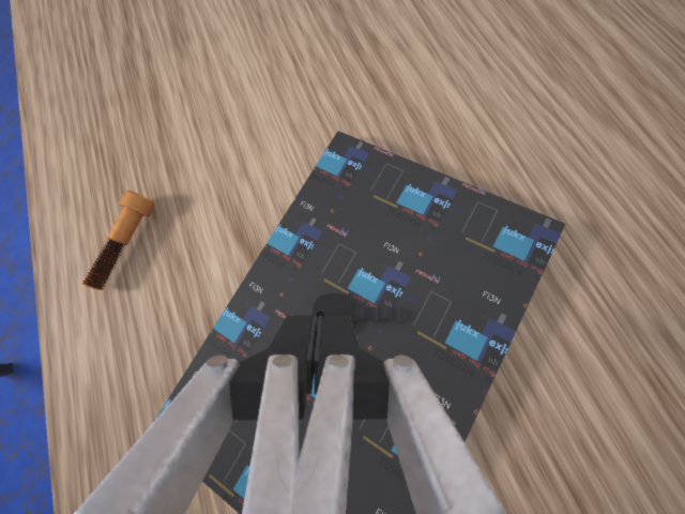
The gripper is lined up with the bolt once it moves 132 mm left and 10 mm up.
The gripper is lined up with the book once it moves 34 mm right and 5 mm up.
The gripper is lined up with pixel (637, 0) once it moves 202 mm right and 158 mm up.
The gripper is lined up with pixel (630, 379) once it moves 147 mm right and 45 mm down.
